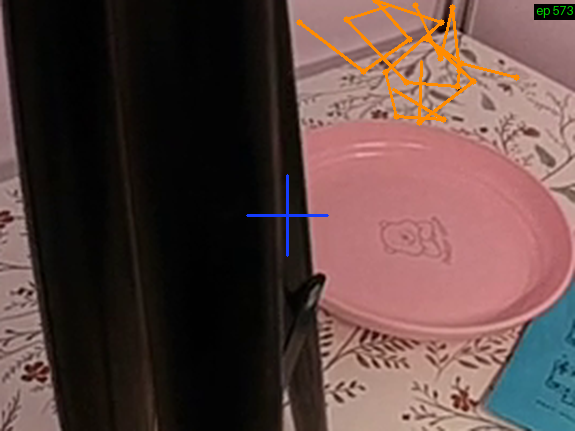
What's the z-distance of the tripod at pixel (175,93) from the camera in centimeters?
4.9 cm

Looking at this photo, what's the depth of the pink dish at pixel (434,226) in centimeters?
45.6 cm

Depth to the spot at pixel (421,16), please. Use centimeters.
73.6 cm

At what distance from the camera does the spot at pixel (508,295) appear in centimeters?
41.3 cm

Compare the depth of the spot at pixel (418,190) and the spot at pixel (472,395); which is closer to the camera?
the spot at pixel (472,395)

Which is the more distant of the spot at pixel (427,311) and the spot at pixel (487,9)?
the spot at pixel (487,9)

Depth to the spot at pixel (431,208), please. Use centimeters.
47.2 cm

